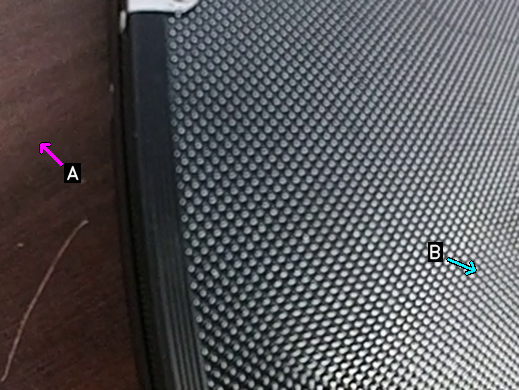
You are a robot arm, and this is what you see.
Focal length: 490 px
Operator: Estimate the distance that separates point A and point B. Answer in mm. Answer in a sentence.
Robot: The real-world distance between point A and point B is approximately 128mm.
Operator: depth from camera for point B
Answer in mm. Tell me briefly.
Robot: By my estimate, point B is 113mm from the camera.
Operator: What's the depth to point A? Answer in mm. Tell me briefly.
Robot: By my estimate, point A is 140mm from the camera.
